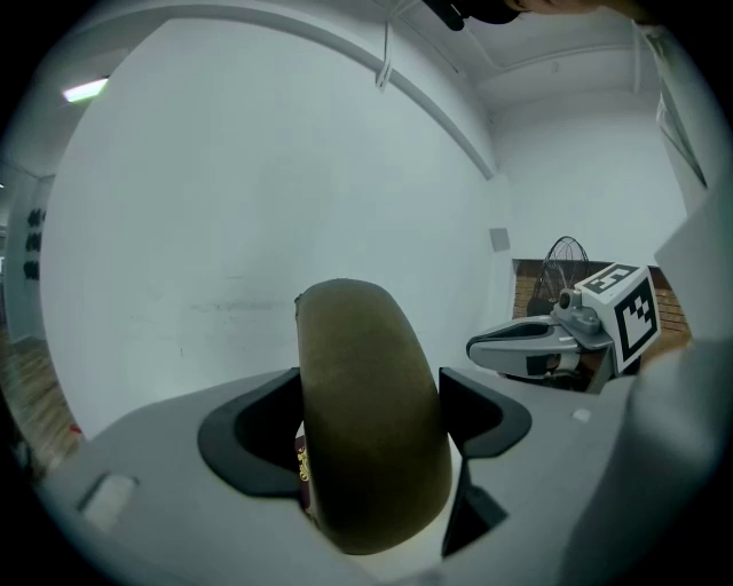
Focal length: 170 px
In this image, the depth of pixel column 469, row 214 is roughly 93 cm.
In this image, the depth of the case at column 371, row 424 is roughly 6 cm.
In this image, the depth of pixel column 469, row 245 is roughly 95 cm.
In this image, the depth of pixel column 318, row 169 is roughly 41 cm.
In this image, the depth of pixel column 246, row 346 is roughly 36 cm.
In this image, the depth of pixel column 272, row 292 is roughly 39 cm.
